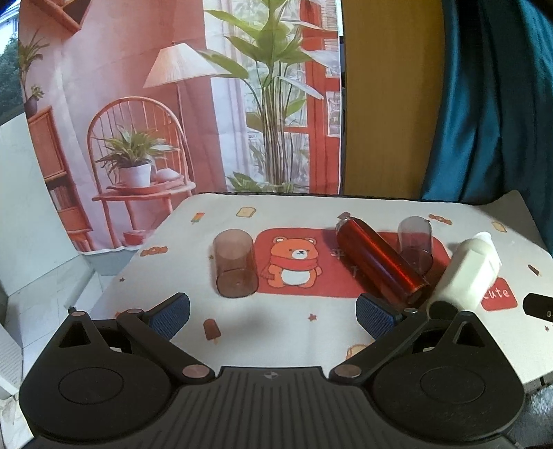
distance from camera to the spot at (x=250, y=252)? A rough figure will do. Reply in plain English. Close to 15 inches.
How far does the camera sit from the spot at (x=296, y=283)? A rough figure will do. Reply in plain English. 16 inches or so.
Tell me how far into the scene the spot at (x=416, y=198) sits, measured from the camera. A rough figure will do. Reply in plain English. I'd estimate 25 inches.
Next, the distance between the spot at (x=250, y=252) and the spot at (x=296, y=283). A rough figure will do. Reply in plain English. Around 3 inches.
